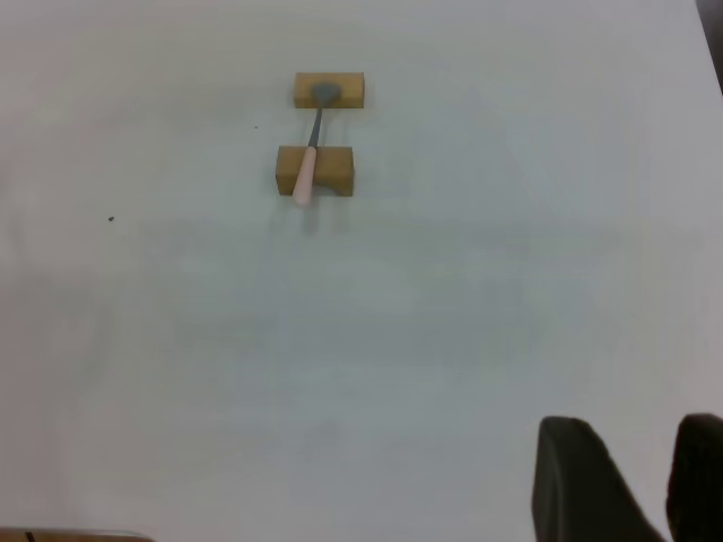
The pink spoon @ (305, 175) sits 55 cm from the camera.
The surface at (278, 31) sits 67 cm from the camera.
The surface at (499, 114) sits 61 cm from the camera.
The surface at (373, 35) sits 67 cm from the camera.
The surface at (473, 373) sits 50 cm from the camera.
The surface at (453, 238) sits 55 cm from the camera.
